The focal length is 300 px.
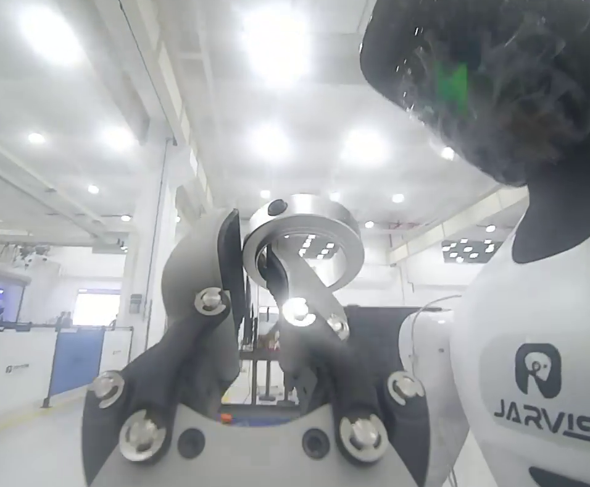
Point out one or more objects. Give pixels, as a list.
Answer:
- shiny metal ring [307, 209]

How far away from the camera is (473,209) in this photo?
7294 millimetres

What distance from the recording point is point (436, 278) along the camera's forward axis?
805.0 centimetres

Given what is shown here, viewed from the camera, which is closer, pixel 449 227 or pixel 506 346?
pixel 506 346

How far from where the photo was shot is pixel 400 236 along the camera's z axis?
8466 millimetres

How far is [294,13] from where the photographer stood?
4107 millimetres

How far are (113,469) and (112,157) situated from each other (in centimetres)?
619.3

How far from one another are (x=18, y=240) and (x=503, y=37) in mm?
7675

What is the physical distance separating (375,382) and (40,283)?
761.5 centimetres

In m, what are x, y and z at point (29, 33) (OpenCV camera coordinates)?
(-3.290, -2.637, 3.045)

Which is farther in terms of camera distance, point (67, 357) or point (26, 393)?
point (67, 357)

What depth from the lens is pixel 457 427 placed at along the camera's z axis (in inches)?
16.86

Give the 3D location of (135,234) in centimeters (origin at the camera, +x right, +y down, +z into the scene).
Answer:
(-306.8, -17.1, 535.2)

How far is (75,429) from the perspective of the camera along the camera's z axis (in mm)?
3003

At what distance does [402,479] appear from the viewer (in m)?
0.057

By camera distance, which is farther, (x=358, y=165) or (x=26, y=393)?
(x=358, y=165)

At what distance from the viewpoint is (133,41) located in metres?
3.609

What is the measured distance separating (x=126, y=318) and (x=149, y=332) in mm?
525
